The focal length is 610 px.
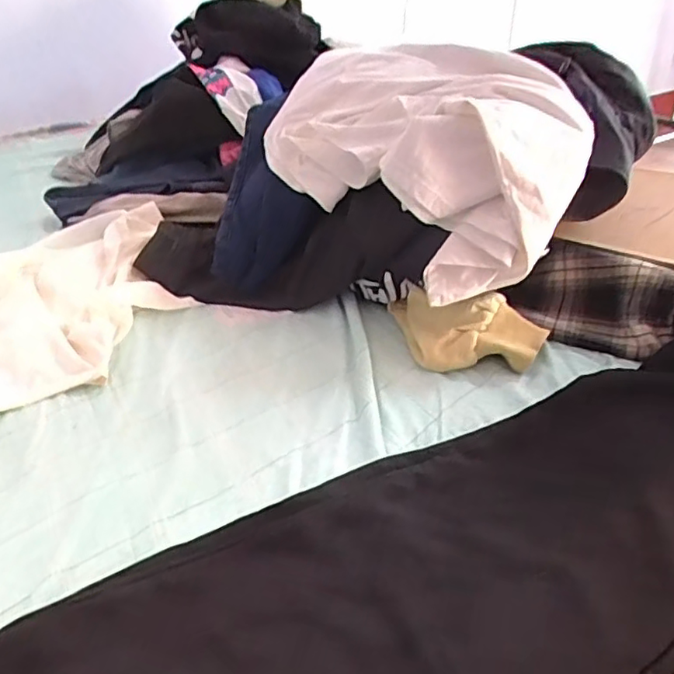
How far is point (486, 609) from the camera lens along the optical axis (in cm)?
43.0

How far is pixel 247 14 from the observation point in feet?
3.737

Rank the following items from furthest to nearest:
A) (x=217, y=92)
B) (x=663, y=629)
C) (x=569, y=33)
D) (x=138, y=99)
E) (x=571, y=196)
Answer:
(x=569, y=33) → (x=138, y=99) → (x=217, y=92) → (x=571, y=196) → (x=663, y=629)

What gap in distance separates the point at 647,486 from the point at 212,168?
826mm

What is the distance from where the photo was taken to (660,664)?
0.427 meters

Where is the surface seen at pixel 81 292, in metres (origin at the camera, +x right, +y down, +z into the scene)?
(-0.324, -0.057, 0.775)

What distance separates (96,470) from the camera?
551mm

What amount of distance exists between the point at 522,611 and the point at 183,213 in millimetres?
743

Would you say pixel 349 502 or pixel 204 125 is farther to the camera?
pixel 204 125

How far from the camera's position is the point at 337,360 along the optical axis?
67.7 centimetres

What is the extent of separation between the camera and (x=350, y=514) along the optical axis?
49.2cm

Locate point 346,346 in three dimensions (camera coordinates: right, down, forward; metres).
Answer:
(0.011, 0.011, 0.698)

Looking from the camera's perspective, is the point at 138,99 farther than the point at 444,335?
Yes

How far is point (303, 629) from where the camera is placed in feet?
1.357

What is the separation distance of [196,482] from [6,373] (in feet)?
0.954

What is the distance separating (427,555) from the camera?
463mm

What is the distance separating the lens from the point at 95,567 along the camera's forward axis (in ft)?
1.534

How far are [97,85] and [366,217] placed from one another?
1262 mm

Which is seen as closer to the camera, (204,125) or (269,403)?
(269,403)

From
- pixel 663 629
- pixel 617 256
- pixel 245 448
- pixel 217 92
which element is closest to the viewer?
pixel 663 629

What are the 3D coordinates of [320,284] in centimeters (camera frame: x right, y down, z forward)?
(-2.1, -6.6, 76.8)

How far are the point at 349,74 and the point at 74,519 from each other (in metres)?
0.624

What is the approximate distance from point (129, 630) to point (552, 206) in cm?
53.9
